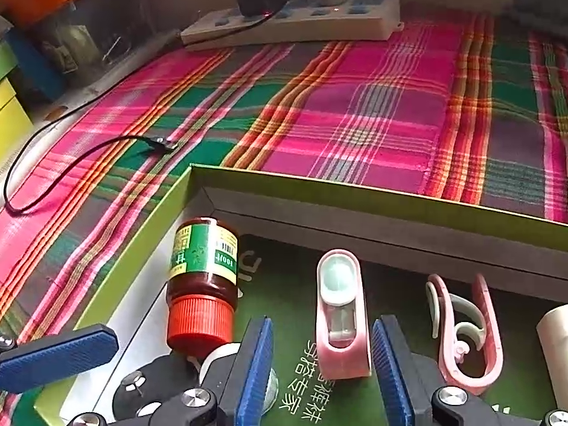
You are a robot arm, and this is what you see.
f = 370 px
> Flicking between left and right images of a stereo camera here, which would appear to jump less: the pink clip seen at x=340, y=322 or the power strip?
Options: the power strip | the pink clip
the power strip
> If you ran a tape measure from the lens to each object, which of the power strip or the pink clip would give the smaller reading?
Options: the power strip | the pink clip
the pink clip
